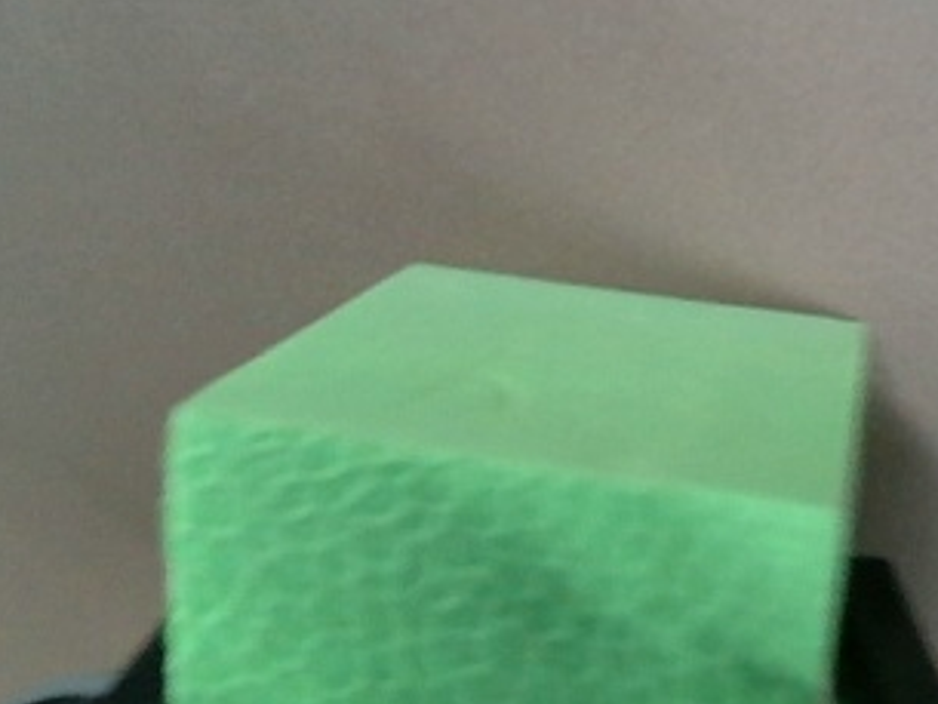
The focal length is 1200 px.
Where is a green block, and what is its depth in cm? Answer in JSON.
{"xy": [508, 533], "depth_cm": 9.9}
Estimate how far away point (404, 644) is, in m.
0.10
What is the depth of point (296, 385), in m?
0.11
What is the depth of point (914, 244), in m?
0.15
